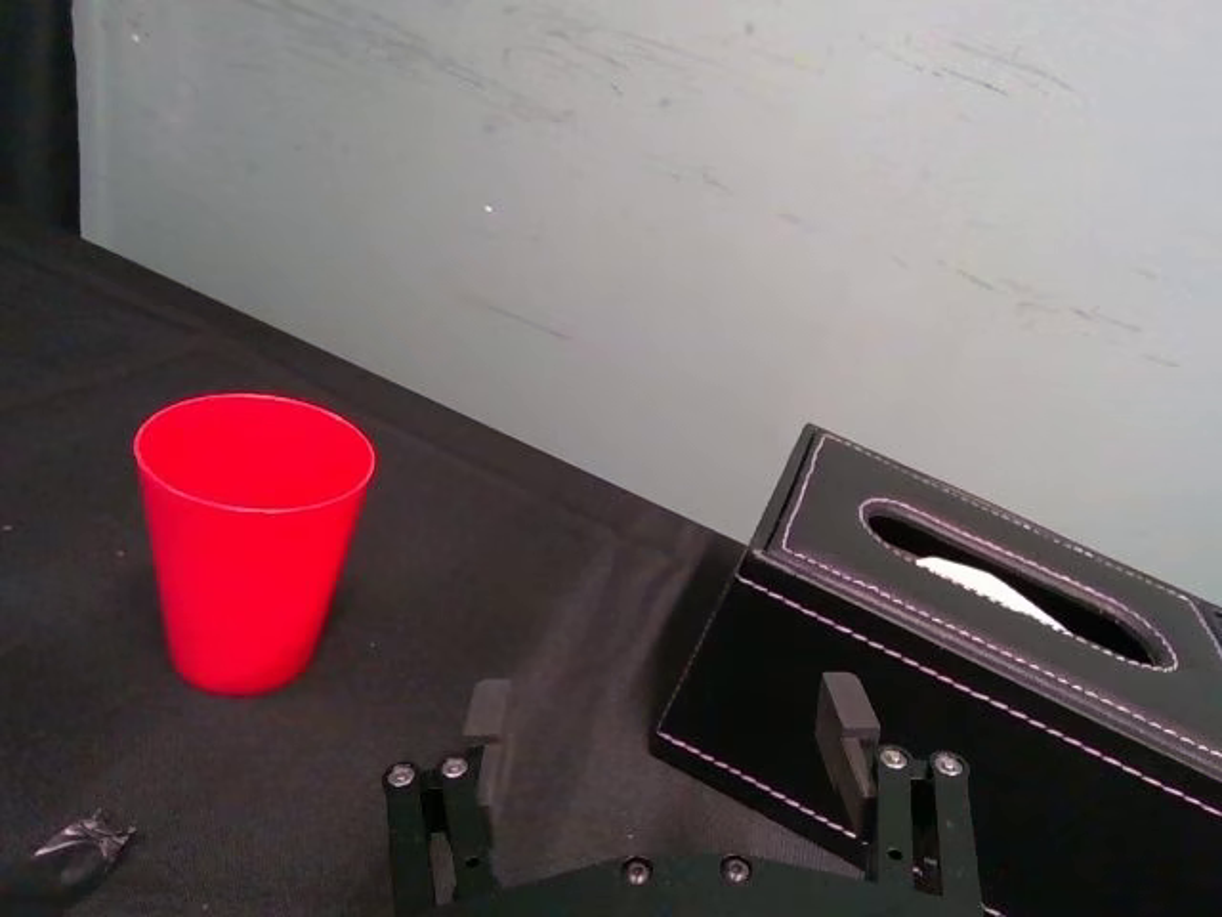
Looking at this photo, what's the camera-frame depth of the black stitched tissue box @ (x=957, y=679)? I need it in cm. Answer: about 21.7 centimeters
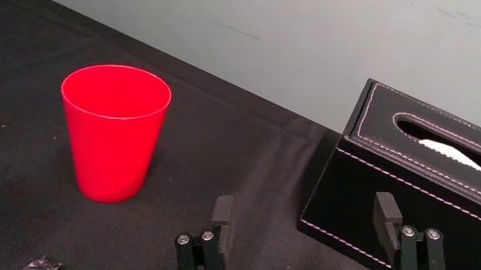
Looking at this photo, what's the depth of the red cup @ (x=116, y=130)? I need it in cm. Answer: about 20.0 centimeters
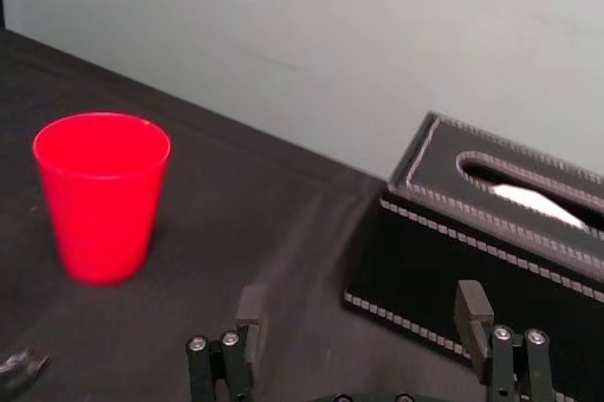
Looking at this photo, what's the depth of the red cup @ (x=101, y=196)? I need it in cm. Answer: about 22.1 centimeters
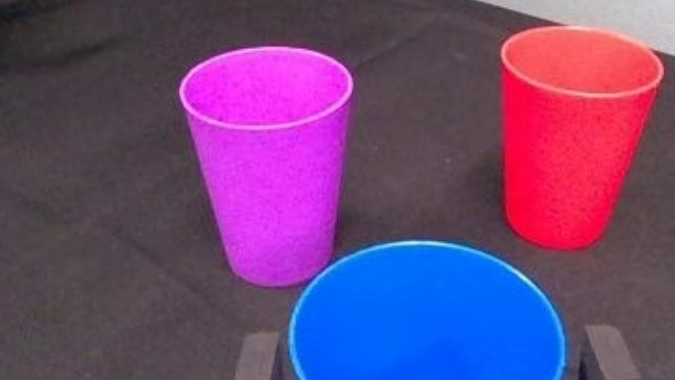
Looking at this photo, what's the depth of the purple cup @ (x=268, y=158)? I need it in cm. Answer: about 25.4 centimeters
